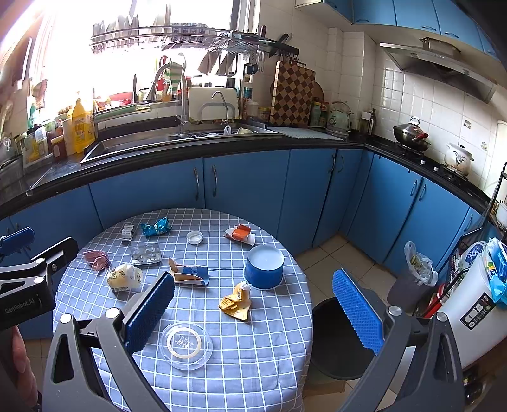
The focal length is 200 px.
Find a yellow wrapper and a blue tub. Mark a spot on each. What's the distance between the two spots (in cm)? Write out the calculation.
Yellow wrapper: at (236, 301), depth ≈ 31.7 cm
Blue tub: at (264, 267), depth ≈ 34.0 cm
Offset across the image ≈ 7.5 cm
Depth offset = 34.0 - 31.7 = 2.3 cm
Straight-line distance = √(offset across the image² + depth offset²) = √(7.5² + 2.3²) = 7.8 cm
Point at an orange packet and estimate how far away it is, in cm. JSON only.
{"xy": [239, 233], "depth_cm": 44.9}
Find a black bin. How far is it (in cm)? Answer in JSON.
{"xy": [338, 342], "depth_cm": 47.7}
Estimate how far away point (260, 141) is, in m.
0.663
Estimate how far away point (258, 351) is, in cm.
25.1
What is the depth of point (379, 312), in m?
0.066
